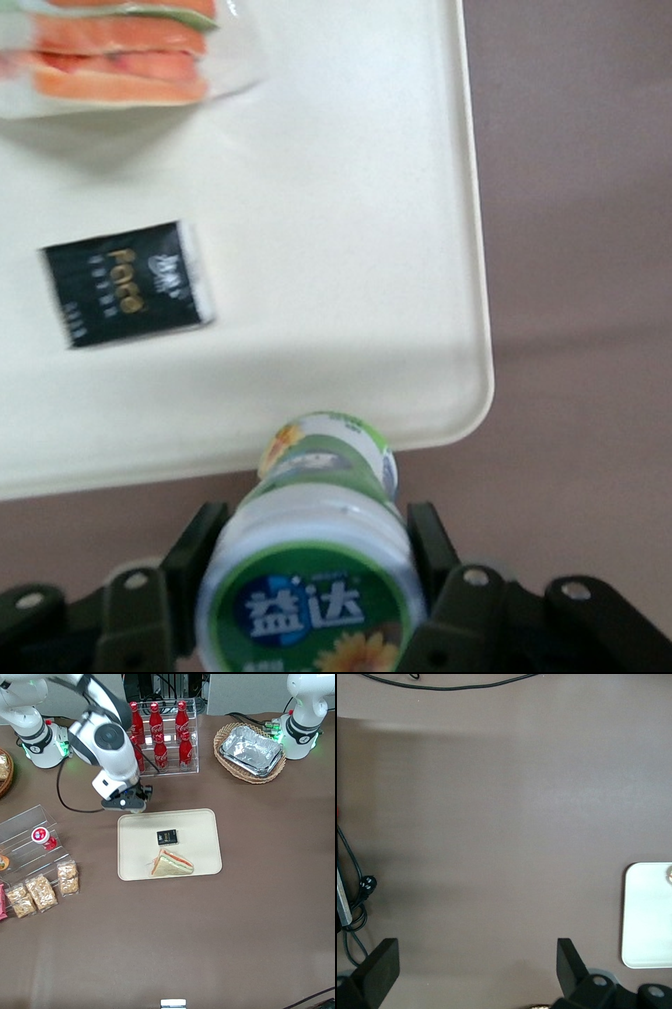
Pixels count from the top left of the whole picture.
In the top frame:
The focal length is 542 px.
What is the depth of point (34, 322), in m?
0.304
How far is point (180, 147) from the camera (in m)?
0.286
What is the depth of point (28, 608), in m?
0.096
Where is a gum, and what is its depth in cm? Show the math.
Position in the image: (314, 563)
Opposite edges: (218, 542), (409, 542)
Size in pixels = 409 - 218 = 191 px
Physical size ≈ 4.4 cm
Depth = focal length * physical size / size in pixels = 542 * 4.4 / 191 = 12.5 cm
